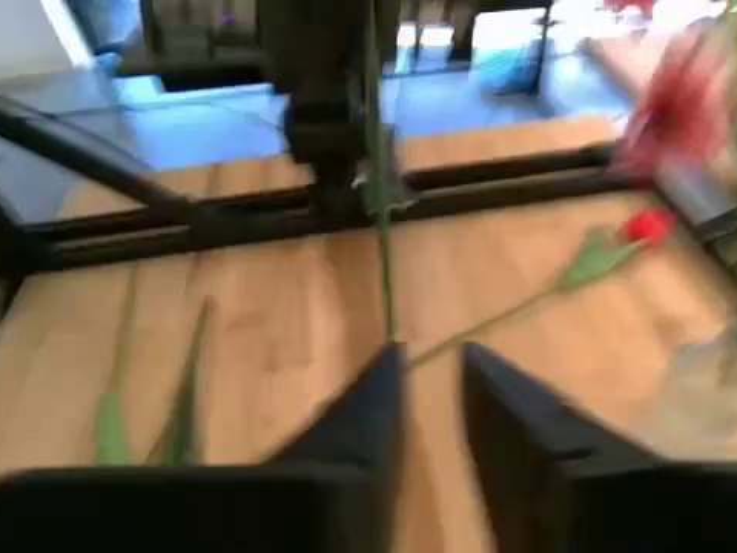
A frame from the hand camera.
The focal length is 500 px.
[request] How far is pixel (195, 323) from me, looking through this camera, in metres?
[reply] About 0.509 metres.
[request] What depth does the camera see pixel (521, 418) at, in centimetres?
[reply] About 6.9 centimetres.
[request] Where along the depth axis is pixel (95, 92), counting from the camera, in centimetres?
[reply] About 283.3 centimetres.
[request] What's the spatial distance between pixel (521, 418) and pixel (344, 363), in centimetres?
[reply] About 39.6 centimetres.
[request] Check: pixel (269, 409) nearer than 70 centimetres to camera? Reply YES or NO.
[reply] YES.
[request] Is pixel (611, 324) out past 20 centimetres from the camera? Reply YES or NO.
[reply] YES.
